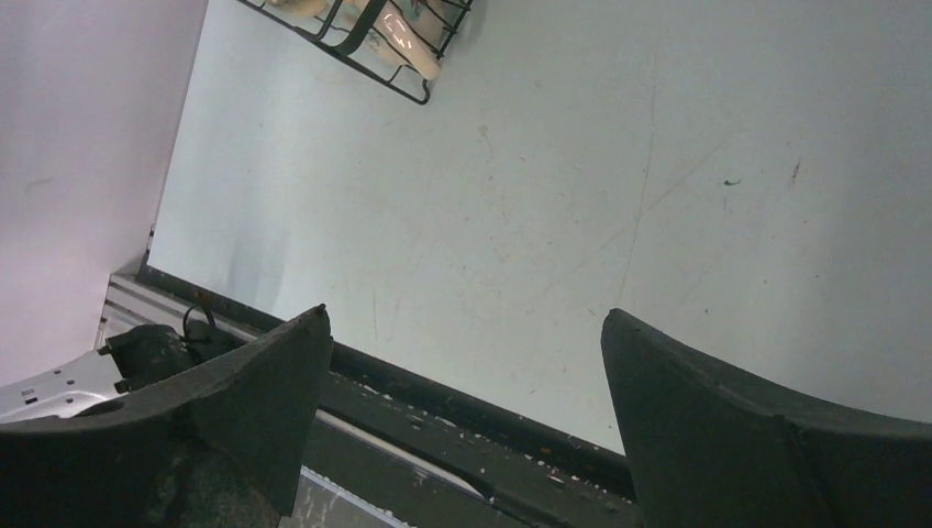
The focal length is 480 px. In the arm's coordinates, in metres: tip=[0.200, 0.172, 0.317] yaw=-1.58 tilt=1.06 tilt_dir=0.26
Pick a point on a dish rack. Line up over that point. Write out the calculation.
Dish rack: pixel (337, 32)
Where the gripper would land: (614, 315)
Gap right in the image ≈ -0.181 m
Gap up in the image ≈ 0.223 m
Image right, in the arm's axes = (cos(yaw), sin(yaw)) = (cos(-1.58), sin(-1.58)) = (-0.009, -1.000)
Image up, in the arm's axes = (-sin(yaw), cos(yaw)) = (1.000, -0.009)
Move = gap right × image right + gap up × image up = -0.181 × (-0.009, -1.000) + 0.223 × (1.000, -0.009) = (0.225, 0.179) m
Goal = tip + move = (0.200, 0.172) + (0.225, 0.179) = (0.425, 0.351) m
Length of the move = √(0.225² + 0.179²) = 0.288 m
Already lined up (within 0.02 m)? 0.288 ≥ 0.02, so no
